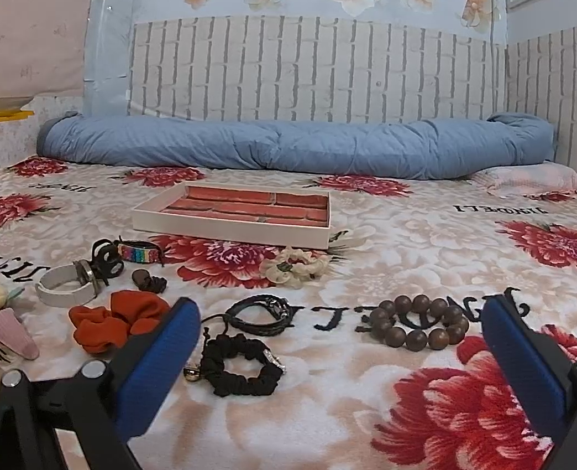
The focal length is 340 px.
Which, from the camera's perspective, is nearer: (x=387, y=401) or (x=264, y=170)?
(x=387, y=401)

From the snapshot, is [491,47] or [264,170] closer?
[264,170]

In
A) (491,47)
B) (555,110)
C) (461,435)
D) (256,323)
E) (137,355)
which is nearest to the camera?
(137,355)

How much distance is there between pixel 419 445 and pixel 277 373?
0.366 ft

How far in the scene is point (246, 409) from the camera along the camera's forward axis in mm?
206

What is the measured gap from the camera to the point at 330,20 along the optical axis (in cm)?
127.4

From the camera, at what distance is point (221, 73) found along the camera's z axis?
4.544ft

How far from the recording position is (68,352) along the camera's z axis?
0.785 feet

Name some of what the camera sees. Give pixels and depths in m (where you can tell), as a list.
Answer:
- cream flower clip (296, 266): 0.405 m
- black scrunchie (239, 365): 0.258 m
- pink pillow (531, 177): 0.879 m
- wooden bead bracelet (419, 323)
- rainbow bracelet (138, 249)

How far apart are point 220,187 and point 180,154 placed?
0.42m

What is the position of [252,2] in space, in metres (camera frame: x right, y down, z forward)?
(-0.197, -1.019, 1.263)

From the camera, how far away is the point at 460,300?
35.0 centimetres

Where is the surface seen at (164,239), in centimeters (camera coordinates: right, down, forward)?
(-19.2, 1.1, 50.6)

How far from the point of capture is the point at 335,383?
9.43 inches

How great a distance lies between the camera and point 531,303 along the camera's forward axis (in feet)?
1.04

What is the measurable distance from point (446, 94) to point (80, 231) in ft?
4.94

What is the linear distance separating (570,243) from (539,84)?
0.96 metres

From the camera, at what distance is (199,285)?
0.39m
